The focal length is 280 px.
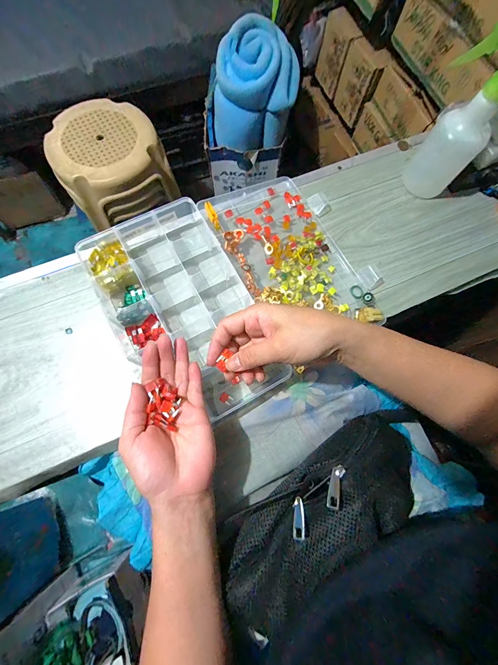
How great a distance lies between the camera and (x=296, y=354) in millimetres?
252

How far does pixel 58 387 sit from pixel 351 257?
0.441m

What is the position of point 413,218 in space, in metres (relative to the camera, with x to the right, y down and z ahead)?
(0.262, -0.181, 0.453)

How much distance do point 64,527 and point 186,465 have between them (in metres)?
1.096

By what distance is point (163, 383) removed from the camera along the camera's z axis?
289 mm

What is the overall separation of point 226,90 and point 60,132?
48.6 centimetres

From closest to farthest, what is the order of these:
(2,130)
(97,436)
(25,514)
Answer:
1. (97,436)
2. (25,514)
3. (2,130)

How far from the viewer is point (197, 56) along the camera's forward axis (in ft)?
3.296

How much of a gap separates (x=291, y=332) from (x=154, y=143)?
0.857m

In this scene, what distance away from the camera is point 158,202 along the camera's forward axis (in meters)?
0.933

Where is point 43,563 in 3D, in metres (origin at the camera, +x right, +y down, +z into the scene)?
(-0.628, 0.705, 0.872)

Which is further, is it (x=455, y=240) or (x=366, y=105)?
(x=366, y=105)

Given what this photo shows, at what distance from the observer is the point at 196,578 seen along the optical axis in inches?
9.71

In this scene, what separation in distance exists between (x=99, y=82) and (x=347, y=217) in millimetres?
1059

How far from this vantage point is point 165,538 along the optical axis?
0.812ft

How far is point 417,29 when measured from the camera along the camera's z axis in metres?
0.578

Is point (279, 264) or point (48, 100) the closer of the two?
point (279, 264)

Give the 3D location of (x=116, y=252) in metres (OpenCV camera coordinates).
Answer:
(-0.178, -0.106, 0.381)

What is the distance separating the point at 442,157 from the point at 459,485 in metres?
0.448

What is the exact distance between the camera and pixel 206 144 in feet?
3.103

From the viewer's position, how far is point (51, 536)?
36.89 inches

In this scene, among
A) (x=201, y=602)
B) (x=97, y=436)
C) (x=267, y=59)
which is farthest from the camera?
(x=267, y=59)

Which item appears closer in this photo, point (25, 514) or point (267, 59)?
point (267, 59)
